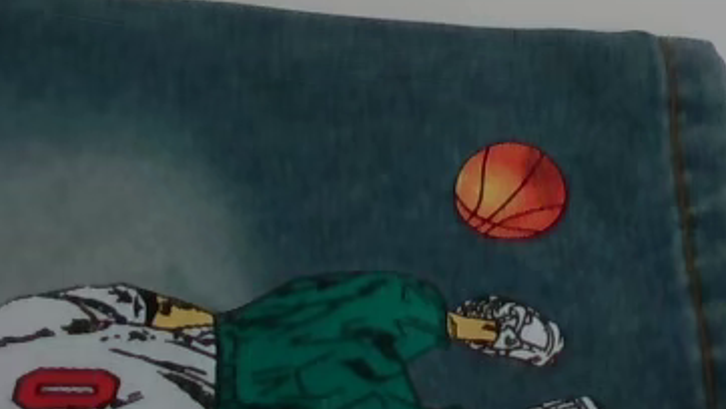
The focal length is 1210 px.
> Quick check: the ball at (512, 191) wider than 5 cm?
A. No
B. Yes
A
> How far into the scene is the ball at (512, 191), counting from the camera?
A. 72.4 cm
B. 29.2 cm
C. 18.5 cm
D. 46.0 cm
B
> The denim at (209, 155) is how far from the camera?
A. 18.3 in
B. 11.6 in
B
